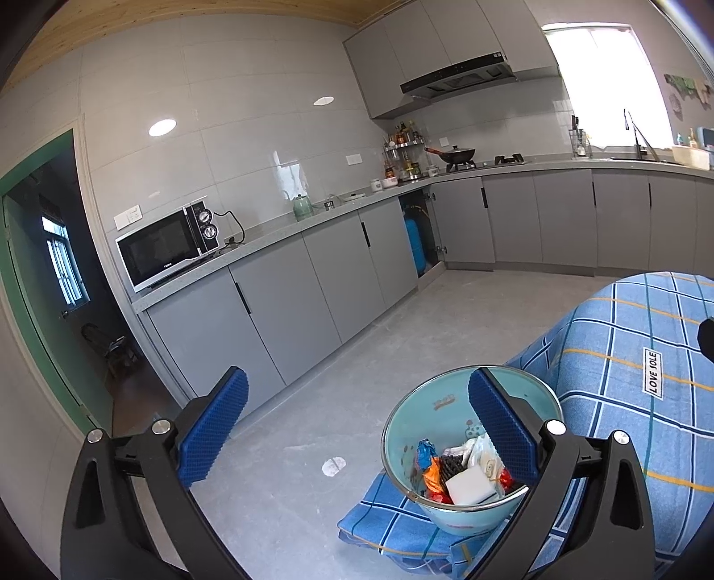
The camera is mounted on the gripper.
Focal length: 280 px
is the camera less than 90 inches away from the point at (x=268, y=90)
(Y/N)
Y
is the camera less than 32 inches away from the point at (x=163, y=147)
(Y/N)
N
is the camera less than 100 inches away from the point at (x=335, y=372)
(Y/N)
Y
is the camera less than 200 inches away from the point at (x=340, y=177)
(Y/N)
Y
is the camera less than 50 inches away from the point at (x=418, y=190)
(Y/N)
N
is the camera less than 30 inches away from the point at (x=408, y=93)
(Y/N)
N
